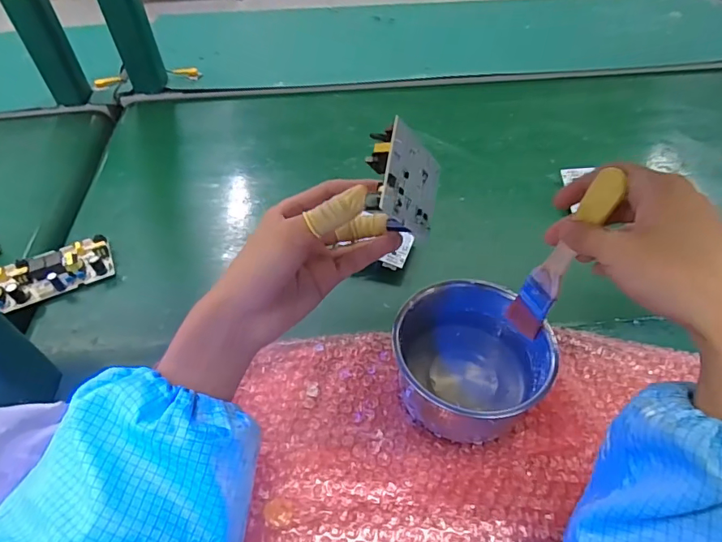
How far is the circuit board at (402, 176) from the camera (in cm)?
33.3
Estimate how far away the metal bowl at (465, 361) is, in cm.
38.4
